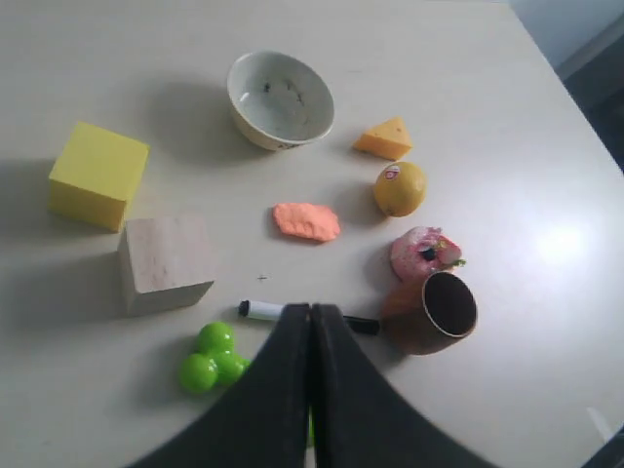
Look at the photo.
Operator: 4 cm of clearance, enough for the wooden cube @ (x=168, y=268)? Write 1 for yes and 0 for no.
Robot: 0
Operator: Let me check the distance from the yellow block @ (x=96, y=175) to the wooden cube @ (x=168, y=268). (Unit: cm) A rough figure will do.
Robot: Just about 10 cm.
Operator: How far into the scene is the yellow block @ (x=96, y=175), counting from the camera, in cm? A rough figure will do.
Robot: I'd estimate 38 cm.
